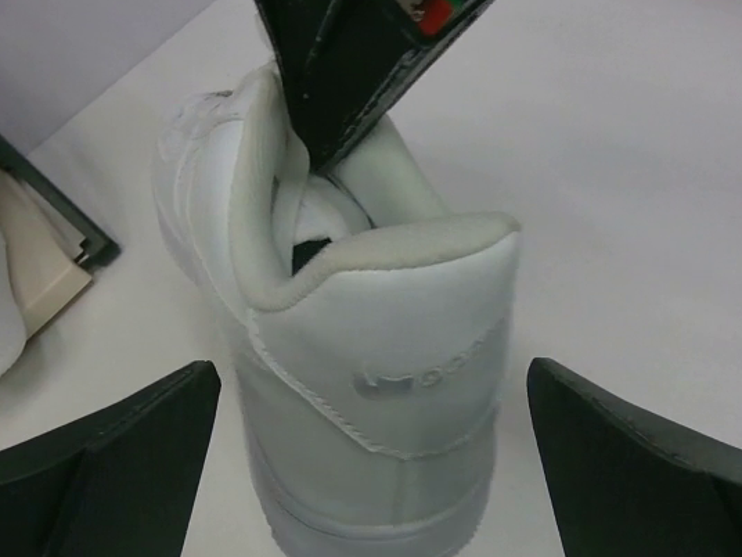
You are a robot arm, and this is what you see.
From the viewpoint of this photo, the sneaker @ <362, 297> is 9.7 centimeters away.
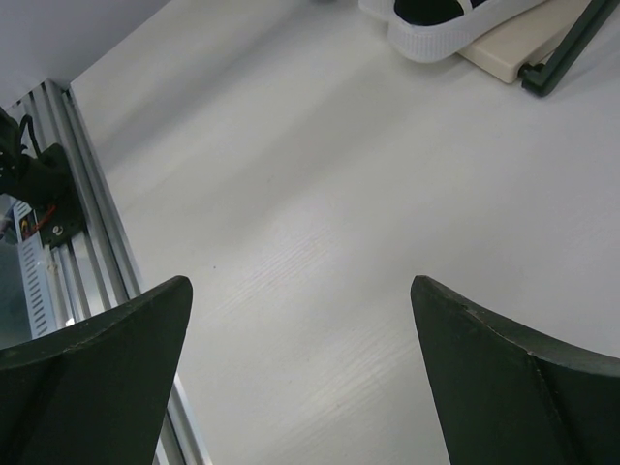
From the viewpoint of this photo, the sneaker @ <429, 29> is 35.9 centimeters away.
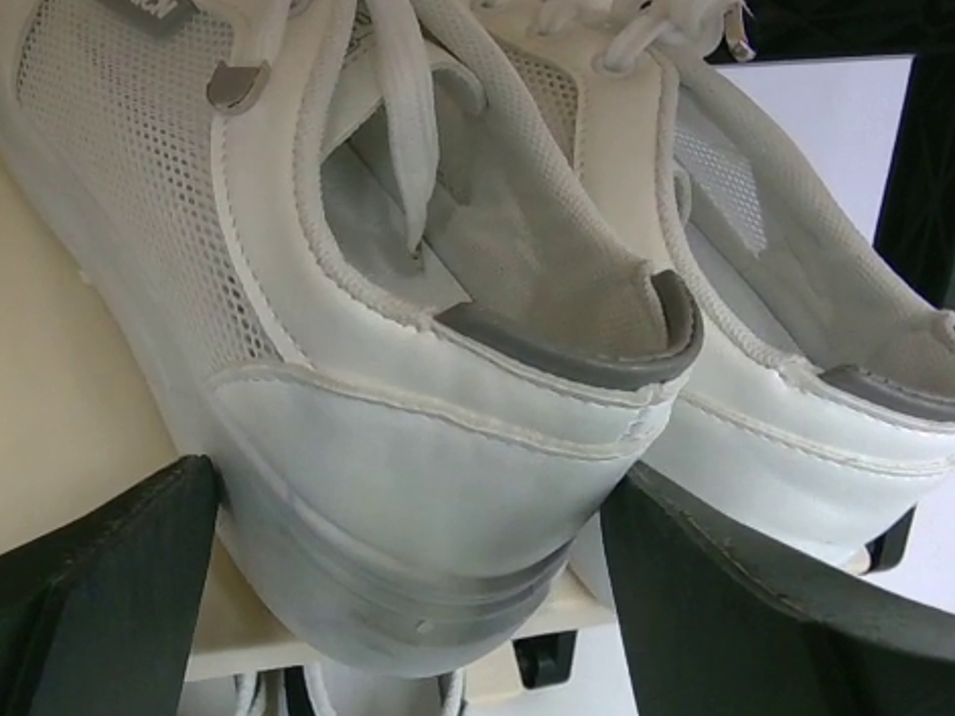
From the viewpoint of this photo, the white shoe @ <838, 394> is 13.0 centimeters away.
